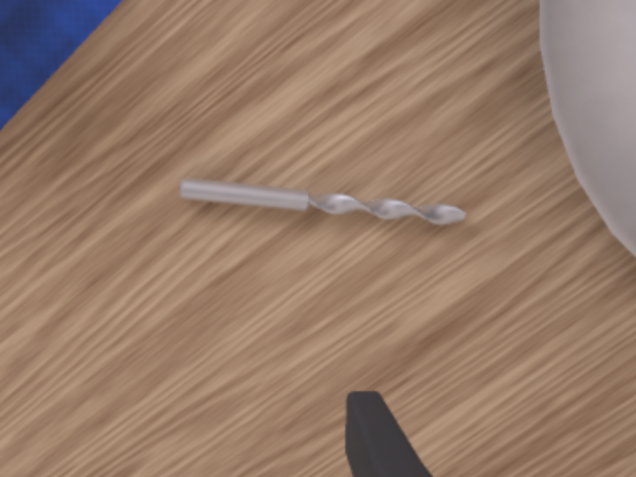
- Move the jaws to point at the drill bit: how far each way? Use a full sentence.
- Along its own axes, the gripper should go toward the drill bit by 3.5 centimeters to the right and 2.0 centimeters up.
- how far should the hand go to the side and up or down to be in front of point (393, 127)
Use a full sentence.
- Lining the jaws up with point (393, 127) requires a translation of 6.0 centimeters to the right and 3.9 centimeters up.
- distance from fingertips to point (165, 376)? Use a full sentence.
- The separation between the fingertips and point (165, 376) measures 9.0 centimeters.
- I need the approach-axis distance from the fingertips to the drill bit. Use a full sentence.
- Ignoring sideways offset, the drill bit is ahead of the fingertips along the gripper's axis by 7.8 centimeters.
